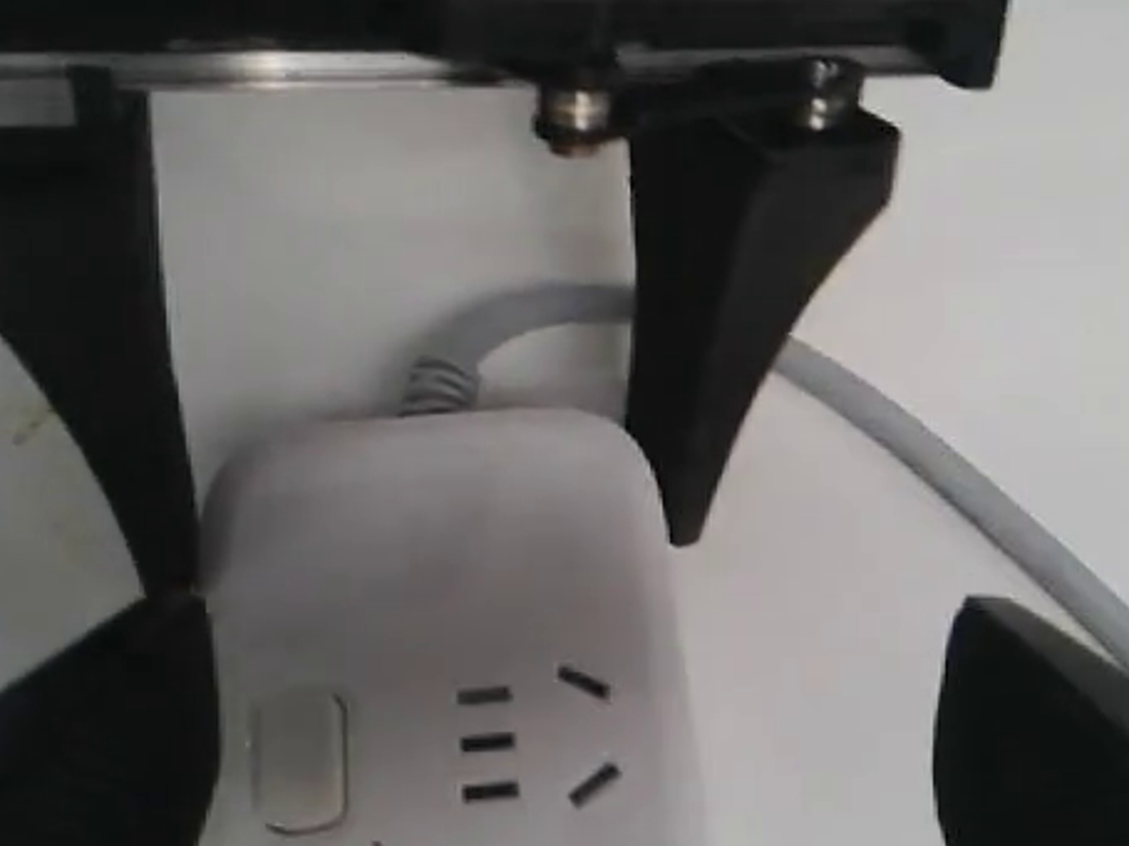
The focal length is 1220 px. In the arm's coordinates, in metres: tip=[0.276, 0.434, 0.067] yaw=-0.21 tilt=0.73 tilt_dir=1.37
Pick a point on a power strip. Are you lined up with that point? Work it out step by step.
Power strip: pixel (455, 844)
Spot straight below the gripper: (564, 791)
Offset right in the picture ≈ -0.015 m
Offset up in the picture ≈ -0.007 m
Picture right, in the arm's axes = (cos(yaw), sin(yaw)) = (cos(-0.21), sin(-0.21)) = (0.978, -0.208)
Picture up, in the arm's axes = (-sin(yaw), cos(yaw)) = (0.208, 0.978)
Move = offset right × picture right + offset up × picture up = -0.015 × (0.978, -0.208) + (-0.007) × (0.208, 0.978) = (-0.016, -0.004) m
New position = tip + move = (0.276, 0.434) + (-0.016, -0.004) = (0.260, 0.430) m
Distance to move = √((-0.016)² + (-0.004)²) = 0.016 m
Lined up (within 0.02 m)? 0.016 < 0.02, so yes
